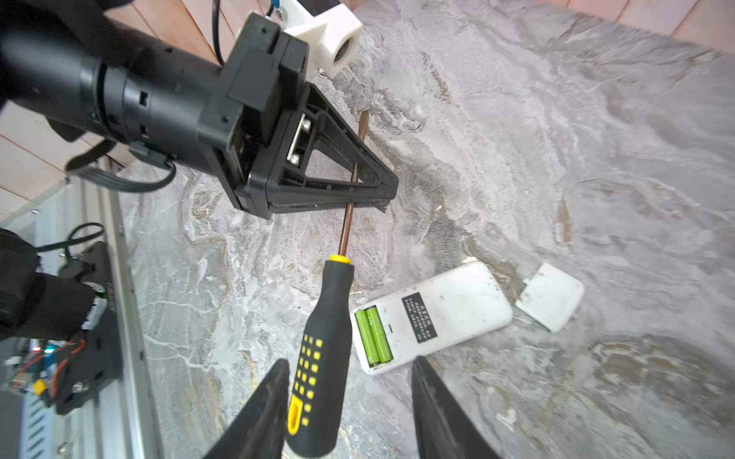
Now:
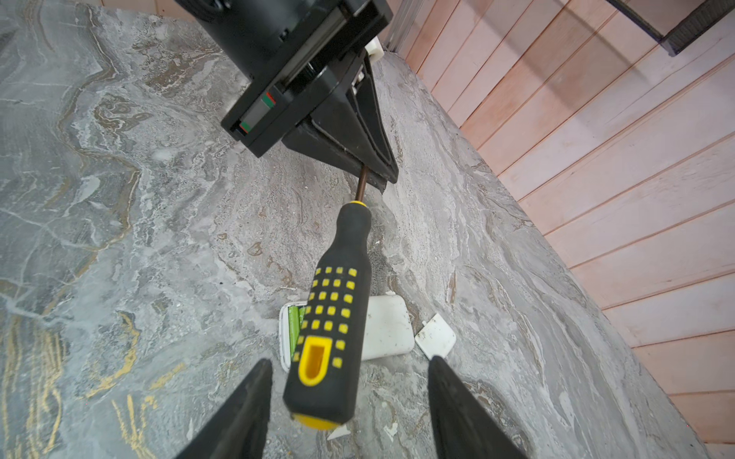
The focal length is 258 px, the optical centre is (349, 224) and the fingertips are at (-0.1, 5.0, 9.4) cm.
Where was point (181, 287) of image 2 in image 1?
[272, 320]
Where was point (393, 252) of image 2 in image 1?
[462, 211]
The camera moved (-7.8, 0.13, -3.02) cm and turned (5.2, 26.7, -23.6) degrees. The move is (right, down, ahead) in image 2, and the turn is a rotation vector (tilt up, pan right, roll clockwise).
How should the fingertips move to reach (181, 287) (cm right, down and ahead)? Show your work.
In image 1: (272, 320)
Lens distortion: small
With the camera's turn undone = (272, 320) rotated by (-5.2, -26.7, 23.6) degrees = (42, 302)
Shift in x = 42 - 181 = -139 px
Pixels from centre = 42 - 349 = -307 px
Depth = (focal length * move right - pixels from centre * move ahead) / shift = (258 * (-7.8) - (-307) * (-3.02)) / (-139) = (-2012.4 - 927.14) / (-139) = -2939.54 / (-139) = 21.1 cm
Right of the camera ~ -13.7 cm
Down from the camera ~ 4.8 cm
From the fingertips = (right, down, depth) - fingertips = (-13.7, 4.8, 21.1) - (-0.1, 5.0, 9.4) = (-13.6, -0.2, 11.7) cm
Between the fingers? no
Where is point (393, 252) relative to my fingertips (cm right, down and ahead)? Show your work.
In image 1: (462, 211)
Lens distortion: small
With the camera's turn undone = (462, 211) rotated by (-5.2, -26.7, 23.6) degrees = (330, 253)
Shift in x = 330 - 393 = -63 px
Pixels from centre = 330 - 349 = -19 px
Depth = (focal length * move right - pixels from centre * move ahead) / shift = (258 * (-7.8) - (-19) * (-3.02)) / (-63) = (-2012.4 - 57.38) / (-63) = -2069.78 / (-63) = 32.9 cm
Right of the camera ~ 5.7 cm
Down from the camera ~ 3.3 cm
From the fingertips = (right, down, depth) - fingertips = (5.7, 3.3, 32.9) - (-0.1, 5.0, 9.4) = (5.8, -1.7, 23.5) cm
Between the fingers? no
